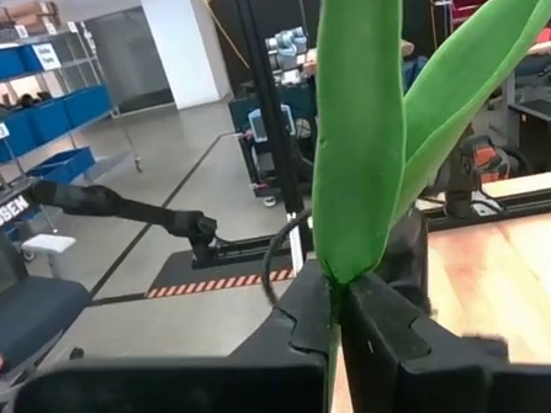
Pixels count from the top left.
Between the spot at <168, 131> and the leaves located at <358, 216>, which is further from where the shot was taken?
The spot at <168, 131>

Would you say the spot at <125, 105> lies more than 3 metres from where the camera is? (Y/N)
Y

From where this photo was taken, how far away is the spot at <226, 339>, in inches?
77.5 inches

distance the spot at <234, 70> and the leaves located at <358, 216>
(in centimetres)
501.2 centimetres

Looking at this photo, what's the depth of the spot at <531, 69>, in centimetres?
329.7 centimetres

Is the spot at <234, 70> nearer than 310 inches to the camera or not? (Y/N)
Y

